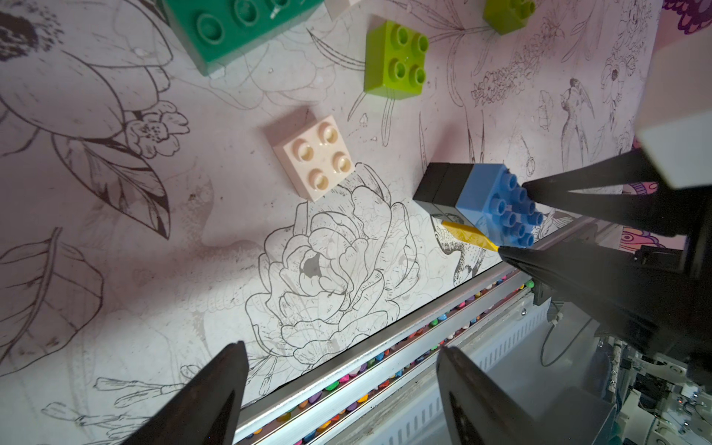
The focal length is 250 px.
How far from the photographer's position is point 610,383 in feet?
1.938

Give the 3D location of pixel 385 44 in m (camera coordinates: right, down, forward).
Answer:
(0.023, -0.091, 0.139)

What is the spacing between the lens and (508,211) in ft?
0.516

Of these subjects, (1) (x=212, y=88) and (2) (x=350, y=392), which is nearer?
(1) (x=212, y=88)

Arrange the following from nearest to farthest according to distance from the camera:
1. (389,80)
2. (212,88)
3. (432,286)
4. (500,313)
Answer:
1. (212,88)
2. (389,80)
3. (432,286)
4. (500,313)

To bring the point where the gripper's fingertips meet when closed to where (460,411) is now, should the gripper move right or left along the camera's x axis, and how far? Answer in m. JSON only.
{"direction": "right", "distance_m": 0.038}

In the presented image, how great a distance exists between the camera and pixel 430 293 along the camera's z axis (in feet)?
0.765

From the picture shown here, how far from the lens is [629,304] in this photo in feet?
0.353

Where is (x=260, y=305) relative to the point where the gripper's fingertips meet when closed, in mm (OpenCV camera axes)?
(-51, -2, 54)

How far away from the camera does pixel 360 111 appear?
0.160 meters

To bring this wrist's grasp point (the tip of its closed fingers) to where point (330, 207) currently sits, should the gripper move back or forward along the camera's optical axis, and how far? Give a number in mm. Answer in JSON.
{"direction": "forward", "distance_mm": 66}

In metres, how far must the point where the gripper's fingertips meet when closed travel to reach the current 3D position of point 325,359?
0.099

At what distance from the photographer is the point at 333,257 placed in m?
0.170

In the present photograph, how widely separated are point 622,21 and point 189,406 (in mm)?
594

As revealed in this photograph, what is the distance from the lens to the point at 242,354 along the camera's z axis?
88 millimetres

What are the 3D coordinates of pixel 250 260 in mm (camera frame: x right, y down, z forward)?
(-53, 22, 141)

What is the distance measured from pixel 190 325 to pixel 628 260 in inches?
8.38

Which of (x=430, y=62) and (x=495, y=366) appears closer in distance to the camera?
(x=430, y=62)

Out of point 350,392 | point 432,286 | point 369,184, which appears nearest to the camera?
point 369,184

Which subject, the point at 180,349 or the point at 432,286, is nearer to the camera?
the point at 180,349

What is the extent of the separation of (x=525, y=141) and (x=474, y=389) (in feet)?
0.924

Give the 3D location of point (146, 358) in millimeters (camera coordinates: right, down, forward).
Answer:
(-98, 65, 123)

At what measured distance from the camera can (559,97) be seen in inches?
11.55

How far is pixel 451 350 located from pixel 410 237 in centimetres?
11.8

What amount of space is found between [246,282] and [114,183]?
0.239ft

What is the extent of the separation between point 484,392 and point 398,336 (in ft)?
0.501

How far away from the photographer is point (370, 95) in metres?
0.161
